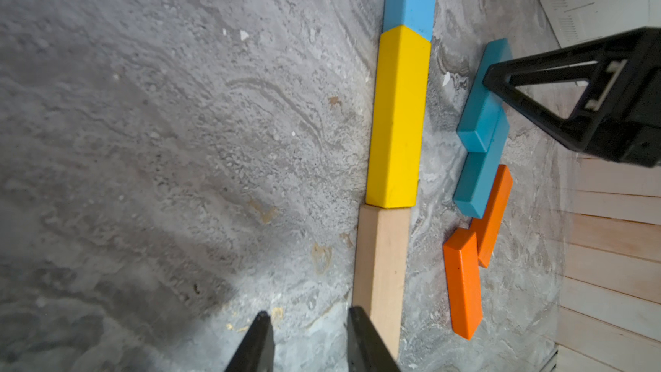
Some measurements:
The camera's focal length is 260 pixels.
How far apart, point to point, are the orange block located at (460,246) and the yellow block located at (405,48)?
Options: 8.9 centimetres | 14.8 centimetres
14.8 centimetres
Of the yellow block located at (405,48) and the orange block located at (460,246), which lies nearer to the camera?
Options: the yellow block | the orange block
the yellow block
